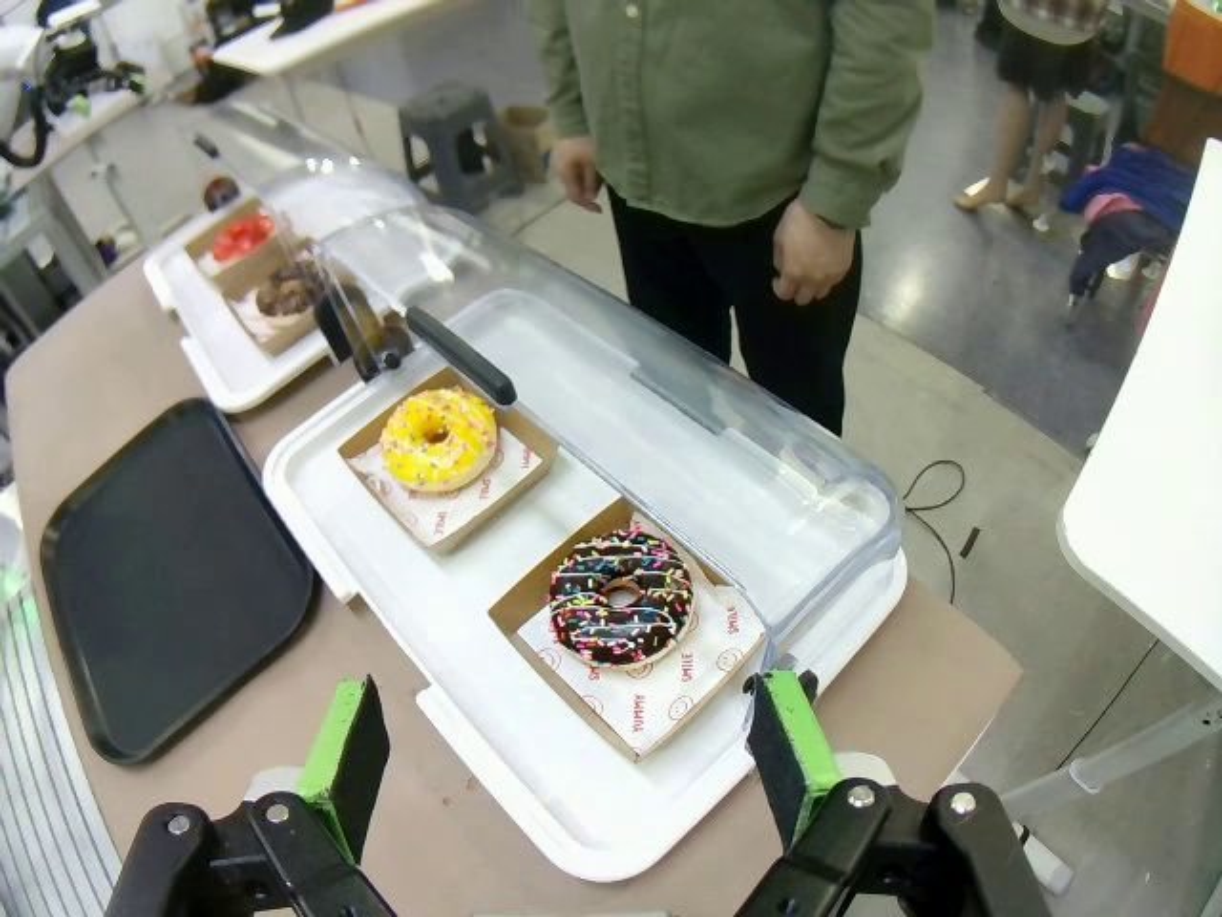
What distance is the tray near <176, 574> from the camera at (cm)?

52.0 cm

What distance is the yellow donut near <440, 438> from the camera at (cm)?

53.3 cm

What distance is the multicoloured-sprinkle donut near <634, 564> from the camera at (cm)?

43.1 cm

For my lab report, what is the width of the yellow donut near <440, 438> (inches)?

3.5 in

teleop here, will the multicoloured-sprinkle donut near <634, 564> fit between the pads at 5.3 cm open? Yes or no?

No

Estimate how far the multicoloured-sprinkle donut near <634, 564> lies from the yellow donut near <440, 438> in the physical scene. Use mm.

200 mm

